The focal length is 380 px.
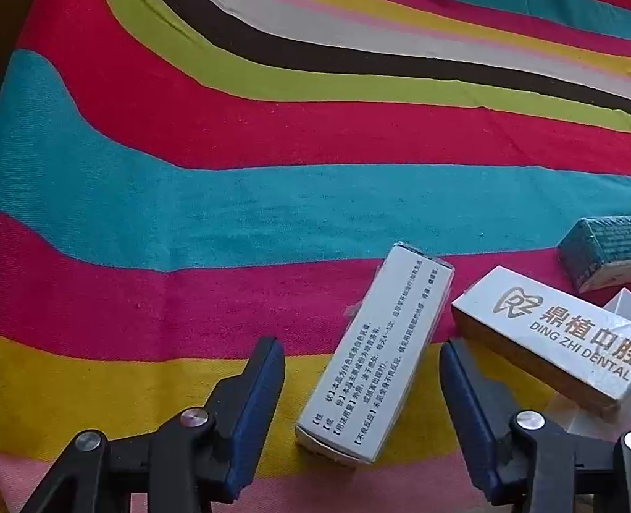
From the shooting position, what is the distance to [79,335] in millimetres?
134

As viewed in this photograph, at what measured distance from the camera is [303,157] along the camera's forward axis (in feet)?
0.675

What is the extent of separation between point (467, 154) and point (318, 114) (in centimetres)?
9.8

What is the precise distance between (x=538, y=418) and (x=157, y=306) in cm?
14.3

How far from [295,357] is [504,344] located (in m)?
0.077

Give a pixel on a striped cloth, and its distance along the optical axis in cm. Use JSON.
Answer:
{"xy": [304, 163], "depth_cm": 20.4}

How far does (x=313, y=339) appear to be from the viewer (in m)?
0.146

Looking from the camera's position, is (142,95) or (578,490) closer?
(578,490)

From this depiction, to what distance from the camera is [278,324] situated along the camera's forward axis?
14.9 centimetres

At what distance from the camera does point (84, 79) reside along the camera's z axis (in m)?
0.145

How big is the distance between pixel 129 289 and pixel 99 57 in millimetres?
119

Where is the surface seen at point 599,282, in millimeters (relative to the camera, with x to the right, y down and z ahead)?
(135, 14, 145)

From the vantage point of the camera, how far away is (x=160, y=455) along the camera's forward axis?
6.7 cm

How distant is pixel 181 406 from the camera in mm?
127

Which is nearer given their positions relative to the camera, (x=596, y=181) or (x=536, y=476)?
(x=536, y=476)

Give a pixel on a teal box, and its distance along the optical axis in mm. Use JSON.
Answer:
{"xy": [614, 250], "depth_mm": 137}

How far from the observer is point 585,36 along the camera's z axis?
39.2 centimetres

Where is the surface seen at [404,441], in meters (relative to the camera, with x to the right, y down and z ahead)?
(0.030, 0.067, 0.122)

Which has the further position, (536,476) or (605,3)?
(605,3)

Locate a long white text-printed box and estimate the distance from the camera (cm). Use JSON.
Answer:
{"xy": [376, 362], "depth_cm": 10.5}
